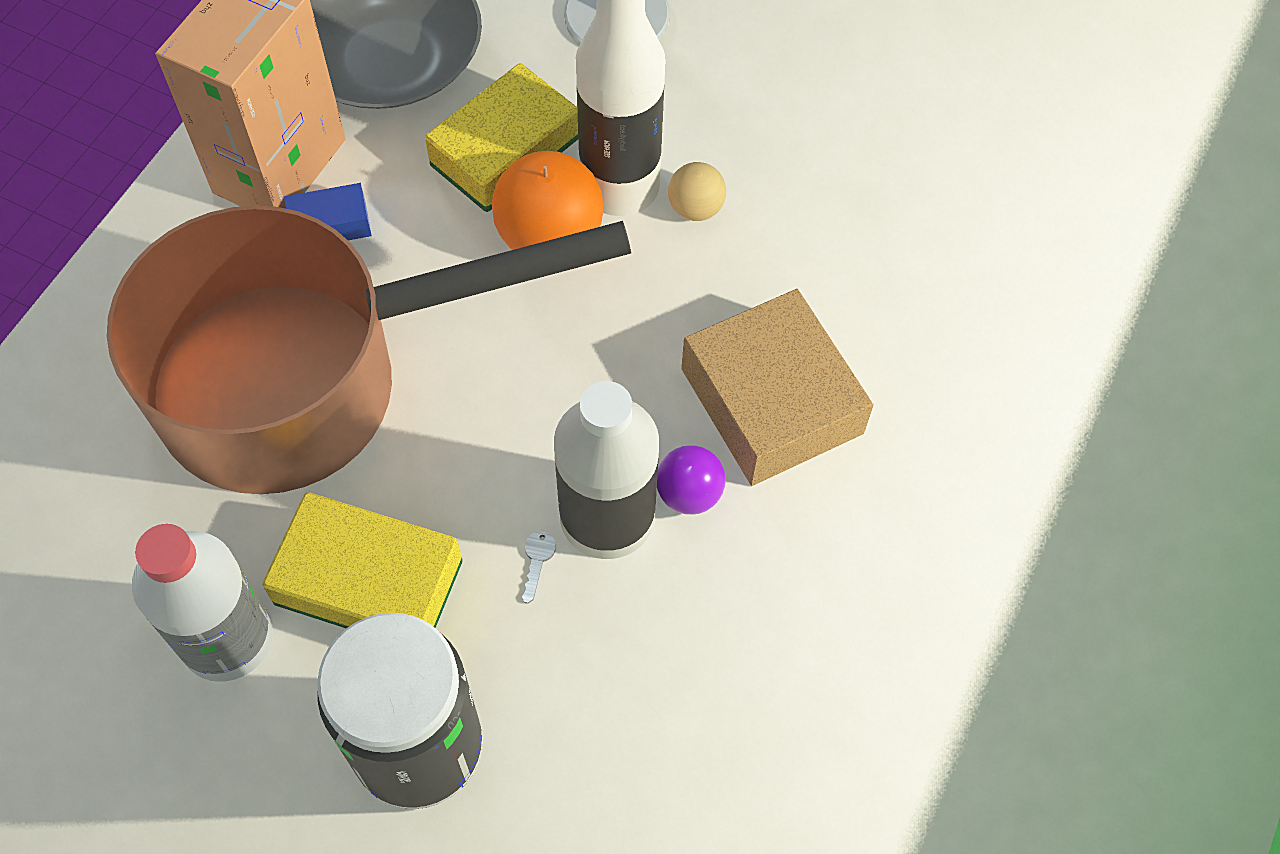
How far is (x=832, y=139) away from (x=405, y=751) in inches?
23.18

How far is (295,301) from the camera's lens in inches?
41.38

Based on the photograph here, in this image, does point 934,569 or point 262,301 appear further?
point 262,301

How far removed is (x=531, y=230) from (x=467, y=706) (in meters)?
0.35

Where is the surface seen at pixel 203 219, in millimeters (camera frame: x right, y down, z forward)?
(-288, -137, 974)

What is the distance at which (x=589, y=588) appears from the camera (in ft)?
3.15

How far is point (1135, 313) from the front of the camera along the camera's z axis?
3.485ft

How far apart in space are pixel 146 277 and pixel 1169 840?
0.74 metres

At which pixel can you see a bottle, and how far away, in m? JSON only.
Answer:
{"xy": [606, 472], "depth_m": 0.865}

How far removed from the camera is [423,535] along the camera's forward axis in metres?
0.94

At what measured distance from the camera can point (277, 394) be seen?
3.336 ft

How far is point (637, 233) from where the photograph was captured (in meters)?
1.09

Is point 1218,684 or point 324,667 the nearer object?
point 324,667

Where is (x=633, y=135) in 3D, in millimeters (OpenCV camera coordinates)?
(-4, -200, 1011)

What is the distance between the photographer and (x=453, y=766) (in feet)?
2.78

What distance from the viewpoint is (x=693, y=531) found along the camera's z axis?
980 mm

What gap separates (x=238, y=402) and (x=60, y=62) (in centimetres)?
116.9

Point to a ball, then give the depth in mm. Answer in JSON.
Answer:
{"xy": [690, 480], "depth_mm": 949}

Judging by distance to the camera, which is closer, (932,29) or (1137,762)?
(1137,762)
